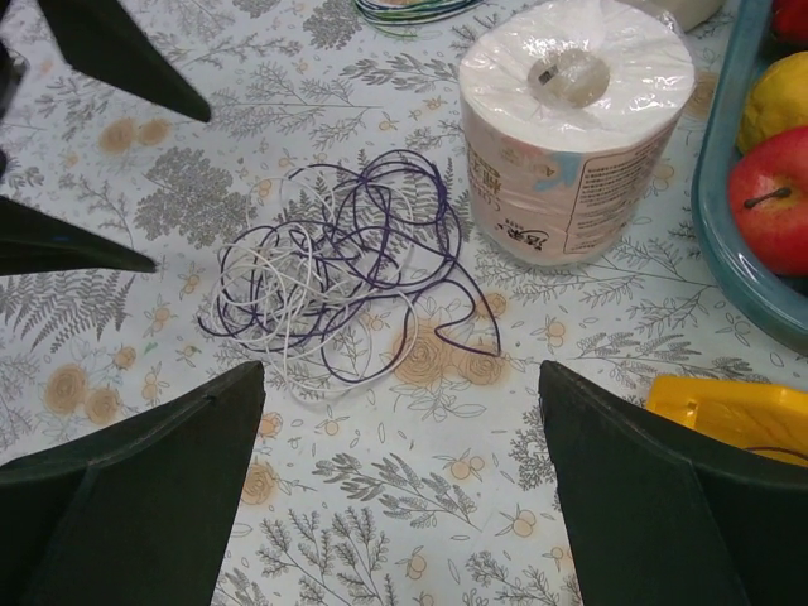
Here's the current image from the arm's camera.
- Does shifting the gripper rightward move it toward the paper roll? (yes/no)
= Yes
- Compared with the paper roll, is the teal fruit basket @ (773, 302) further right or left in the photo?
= right
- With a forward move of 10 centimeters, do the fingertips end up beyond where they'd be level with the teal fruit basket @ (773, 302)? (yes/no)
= Yes
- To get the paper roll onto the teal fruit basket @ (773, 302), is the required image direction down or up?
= down
